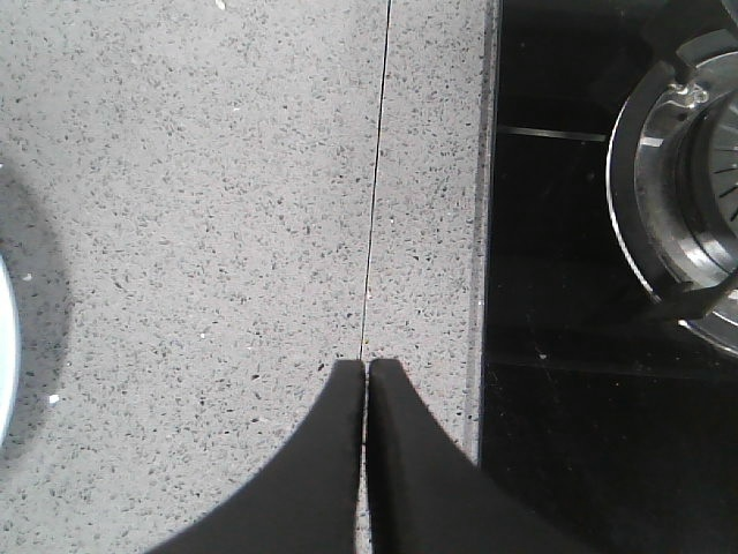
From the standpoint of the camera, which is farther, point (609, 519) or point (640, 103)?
point (640, 103)

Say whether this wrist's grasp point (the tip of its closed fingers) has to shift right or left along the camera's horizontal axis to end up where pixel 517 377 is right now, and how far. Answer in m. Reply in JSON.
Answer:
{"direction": "right", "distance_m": 0.070}

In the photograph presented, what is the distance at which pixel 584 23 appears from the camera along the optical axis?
1.044 feet

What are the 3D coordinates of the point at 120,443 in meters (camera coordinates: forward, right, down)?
(0.258, -0.112, 0.083)

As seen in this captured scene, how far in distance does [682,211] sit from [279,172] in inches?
7.94

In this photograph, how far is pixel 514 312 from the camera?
11.03 inches

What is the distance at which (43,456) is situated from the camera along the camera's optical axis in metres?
0.255

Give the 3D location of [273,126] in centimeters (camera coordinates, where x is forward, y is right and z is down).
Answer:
(29.5, -5.0, -6.8)

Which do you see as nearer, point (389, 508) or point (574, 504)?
point (389, 508)

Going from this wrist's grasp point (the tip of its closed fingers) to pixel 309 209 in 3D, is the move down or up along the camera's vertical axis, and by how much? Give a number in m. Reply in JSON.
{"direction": "up", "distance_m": 0.055}

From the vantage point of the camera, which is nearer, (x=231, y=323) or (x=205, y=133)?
(x=231, y=323)

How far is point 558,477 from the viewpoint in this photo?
0.870 ft

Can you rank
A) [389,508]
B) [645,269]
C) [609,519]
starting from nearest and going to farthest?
[389,508], [609,519], [645,269]

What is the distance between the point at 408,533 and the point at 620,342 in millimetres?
250

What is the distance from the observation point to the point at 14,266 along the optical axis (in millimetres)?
272

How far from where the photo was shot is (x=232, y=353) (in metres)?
0.269

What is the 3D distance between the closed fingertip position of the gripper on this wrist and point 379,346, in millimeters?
153

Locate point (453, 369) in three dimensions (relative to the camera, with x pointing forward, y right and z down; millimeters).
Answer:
(272, 40, 53)

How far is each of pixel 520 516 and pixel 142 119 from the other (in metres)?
0.281

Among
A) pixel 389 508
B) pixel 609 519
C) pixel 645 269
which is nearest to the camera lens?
pixel 389 508

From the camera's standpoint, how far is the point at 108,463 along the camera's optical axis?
256 millimetres

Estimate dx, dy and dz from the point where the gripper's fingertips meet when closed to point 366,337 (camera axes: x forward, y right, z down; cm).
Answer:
(15.3, -0.2, 0.8)

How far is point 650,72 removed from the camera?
30.4cm

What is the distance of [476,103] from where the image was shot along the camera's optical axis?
0.997ft

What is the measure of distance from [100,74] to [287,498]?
0.948ft

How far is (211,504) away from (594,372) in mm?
187

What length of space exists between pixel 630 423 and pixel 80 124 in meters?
0.306
